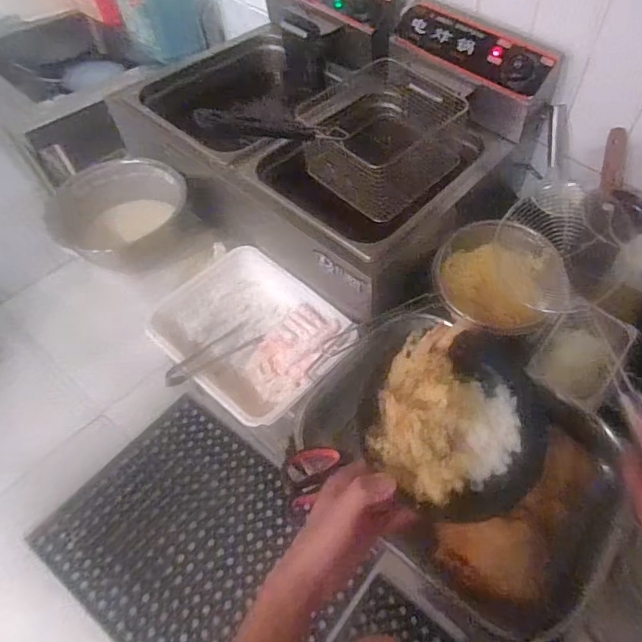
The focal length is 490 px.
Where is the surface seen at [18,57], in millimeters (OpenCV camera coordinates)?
(-688, -629, 1255)

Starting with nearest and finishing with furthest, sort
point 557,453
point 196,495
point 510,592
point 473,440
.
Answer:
point 473,440 < point 510,592 < point 557,453 < point 196,495

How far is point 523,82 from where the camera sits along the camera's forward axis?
63.9 centimetres

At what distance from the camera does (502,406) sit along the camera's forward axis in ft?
1.563

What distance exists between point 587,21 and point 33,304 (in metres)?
1.782

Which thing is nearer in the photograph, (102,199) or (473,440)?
(473,440)

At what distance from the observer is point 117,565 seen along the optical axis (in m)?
1.385

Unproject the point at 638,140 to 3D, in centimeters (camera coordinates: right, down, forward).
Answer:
(47.1, -26.7, 62.8)

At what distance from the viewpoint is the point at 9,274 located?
5.916 ft

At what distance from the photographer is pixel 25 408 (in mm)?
1744

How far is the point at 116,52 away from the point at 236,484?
49.93 inches

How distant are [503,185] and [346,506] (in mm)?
653

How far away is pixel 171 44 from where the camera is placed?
1125mm

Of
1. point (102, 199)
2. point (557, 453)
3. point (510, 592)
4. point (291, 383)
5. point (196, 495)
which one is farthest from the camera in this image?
point (196, 495)

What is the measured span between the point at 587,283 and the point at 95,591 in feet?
4.366

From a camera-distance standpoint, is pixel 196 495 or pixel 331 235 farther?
pixel 196 495

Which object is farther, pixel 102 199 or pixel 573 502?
pixel 102 199

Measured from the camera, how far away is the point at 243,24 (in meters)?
1.184

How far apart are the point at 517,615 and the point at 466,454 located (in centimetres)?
19.5

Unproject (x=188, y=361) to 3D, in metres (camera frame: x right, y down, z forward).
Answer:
(-0.163, 0.049, 0.696)

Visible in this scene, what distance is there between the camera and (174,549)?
140.3 centimetres

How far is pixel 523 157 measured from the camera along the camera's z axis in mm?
783

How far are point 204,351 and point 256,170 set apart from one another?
0.265m
